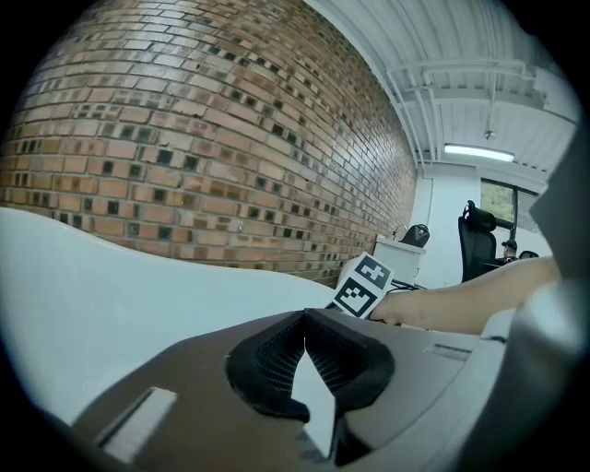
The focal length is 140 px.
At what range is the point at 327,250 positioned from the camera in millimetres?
877

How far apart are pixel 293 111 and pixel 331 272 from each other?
38.78 inches

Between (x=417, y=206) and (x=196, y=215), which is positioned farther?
(x=417, y=206)

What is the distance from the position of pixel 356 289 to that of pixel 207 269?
1.505ft

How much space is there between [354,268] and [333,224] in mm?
674

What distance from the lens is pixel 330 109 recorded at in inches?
24.05

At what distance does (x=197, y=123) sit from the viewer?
12.68 inches

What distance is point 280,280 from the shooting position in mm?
573

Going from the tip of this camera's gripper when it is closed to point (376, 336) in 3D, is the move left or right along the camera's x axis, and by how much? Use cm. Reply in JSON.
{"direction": "right", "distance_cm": 3.4}

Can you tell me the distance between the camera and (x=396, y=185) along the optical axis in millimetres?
1451

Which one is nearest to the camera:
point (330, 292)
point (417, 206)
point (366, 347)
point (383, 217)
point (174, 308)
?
point (366, 347)

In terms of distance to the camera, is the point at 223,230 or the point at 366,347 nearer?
the point at 366,347

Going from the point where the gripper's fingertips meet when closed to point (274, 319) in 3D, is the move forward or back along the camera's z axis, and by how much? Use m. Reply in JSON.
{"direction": "back", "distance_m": 0.020}

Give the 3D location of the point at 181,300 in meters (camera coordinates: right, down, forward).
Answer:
(-0.383, 0.215, 0.357)

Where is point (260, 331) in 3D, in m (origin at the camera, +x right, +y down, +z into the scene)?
(-0.021, 0.056, 0.071)

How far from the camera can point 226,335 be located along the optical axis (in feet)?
0.21

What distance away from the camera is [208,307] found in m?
0.41

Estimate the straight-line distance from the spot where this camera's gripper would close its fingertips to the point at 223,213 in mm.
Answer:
465

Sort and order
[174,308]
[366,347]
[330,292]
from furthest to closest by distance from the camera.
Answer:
[330,292], [174,308], [366,347]

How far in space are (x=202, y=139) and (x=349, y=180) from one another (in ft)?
2.71

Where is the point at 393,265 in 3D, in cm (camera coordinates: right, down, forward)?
(94.9, 29.3, 119.7)

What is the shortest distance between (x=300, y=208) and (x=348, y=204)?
420 mm

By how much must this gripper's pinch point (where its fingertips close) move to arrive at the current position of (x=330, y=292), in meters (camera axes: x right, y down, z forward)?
(0.130, 0.179, 0.429)

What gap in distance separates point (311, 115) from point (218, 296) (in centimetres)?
89.1

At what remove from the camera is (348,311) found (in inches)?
7.58

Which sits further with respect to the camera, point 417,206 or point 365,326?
point 417,206

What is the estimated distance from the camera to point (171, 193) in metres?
0.34
